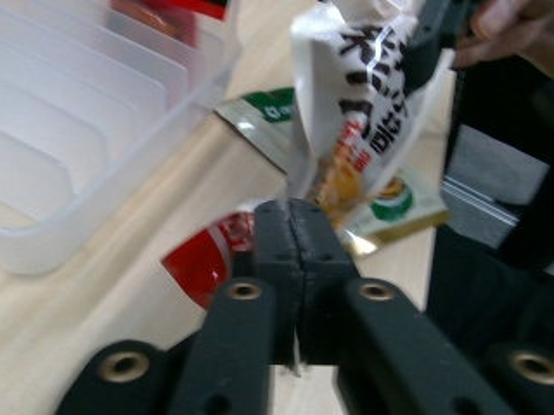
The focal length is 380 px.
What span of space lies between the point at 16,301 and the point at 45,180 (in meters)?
0.062

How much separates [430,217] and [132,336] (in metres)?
0.227

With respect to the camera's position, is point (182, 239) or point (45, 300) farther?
point (182, 239)

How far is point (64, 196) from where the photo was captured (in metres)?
0.174

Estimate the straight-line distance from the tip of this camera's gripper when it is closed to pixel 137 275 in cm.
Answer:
12.1

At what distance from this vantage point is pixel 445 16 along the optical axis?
149 millimetres

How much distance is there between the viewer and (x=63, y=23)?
234mm

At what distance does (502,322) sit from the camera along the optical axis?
0.335 m

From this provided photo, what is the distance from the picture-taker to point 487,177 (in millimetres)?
1631

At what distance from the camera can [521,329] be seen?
32.0 centimetres

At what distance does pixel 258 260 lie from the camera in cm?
8.0

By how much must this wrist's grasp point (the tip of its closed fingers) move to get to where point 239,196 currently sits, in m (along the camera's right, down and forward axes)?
(-0.028, -0.015, 0.144)

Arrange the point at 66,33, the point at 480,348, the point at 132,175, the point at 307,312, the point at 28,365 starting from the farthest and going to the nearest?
the point at 480,348, the point at 66,33, the point at 132,175, the point at 28,365, the point at 307,312

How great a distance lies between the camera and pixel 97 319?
181mm

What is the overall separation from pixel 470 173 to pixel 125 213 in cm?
165.7

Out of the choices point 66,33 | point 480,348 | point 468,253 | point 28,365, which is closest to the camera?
point 28,365

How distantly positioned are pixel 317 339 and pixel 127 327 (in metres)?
0.136

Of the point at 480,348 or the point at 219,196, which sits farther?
the point at 480,348

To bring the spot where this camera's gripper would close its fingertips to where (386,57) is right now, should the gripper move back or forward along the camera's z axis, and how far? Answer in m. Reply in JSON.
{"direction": "forward", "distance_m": 0.030}

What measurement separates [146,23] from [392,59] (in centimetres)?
18.4

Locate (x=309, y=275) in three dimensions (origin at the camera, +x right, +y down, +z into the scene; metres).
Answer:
(0.006, 0.014, 0.078)

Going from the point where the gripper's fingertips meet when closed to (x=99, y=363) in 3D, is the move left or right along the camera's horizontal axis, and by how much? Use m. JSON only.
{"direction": "left", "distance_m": 0.028}

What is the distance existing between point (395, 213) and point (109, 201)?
189 mm

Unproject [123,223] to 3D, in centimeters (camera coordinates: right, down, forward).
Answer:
(-9.1, 1.0, 21.8)

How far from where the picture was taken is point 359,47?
0.473ft

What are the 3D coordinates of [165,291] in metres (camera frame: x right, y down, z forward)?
(-0.061, 0.046, 0.200)

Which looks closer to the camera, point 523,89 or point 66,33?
point 66,33
